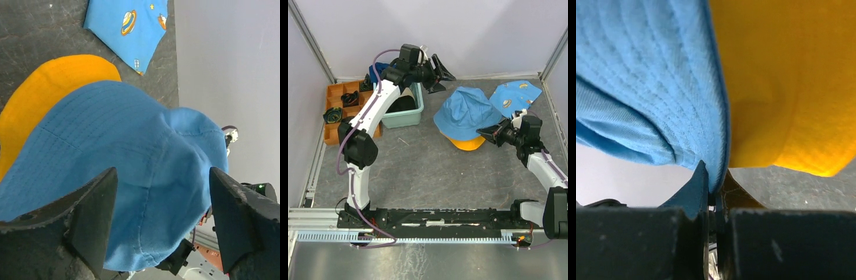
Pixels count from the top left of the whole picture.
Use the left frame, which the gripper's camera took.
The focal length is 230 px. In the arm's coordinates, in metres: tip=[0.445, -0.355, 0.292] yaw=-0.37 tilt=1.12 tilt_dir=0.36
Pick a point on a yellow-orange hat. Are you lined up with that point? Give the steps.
Yellow-orange hat: at (40, 99)
Going straight down, the gripper lands at: (76, 149)
Error right in the image ≈ 0.000 m
Error up in the image ≈ 0.041 m
Image right, in the arm's axes = (cos(yaw), sin(yaw)) = (cos(-0.37), sin(-0.37)) = (0.932, -0.362)
Image up, in the arm's axes = (-sin(yaw), cos(yaw)) = (0.362, 0.932)
Move = error right × image right + error up × image up = 0.000 × (0.932, -0.362) + 0.041 × (0.362, 0.932) = (0.015, 0.038) m
New position = tip + move = (0.445, -0.355) + (0.015, 0.038) = (0.460, -0.317) m
Length of the move = √(0.015² + 0.038²) = 0.041 m
Lined up (within 0.02 m)? 0.041 ≥ 0.02, so no
